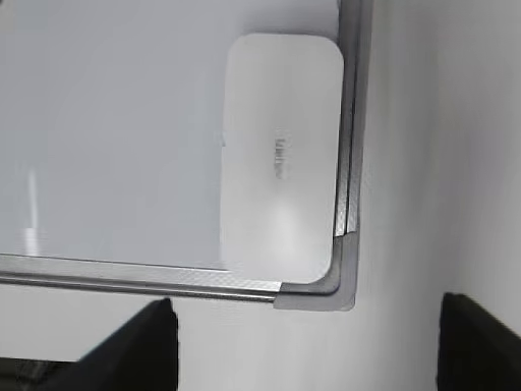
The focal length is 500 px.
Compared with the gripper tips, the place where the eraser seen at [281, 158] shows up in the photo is higher.
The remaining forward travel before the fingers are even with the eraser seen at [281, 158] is 0.176m.
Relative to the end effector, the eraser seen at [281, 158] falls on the left.
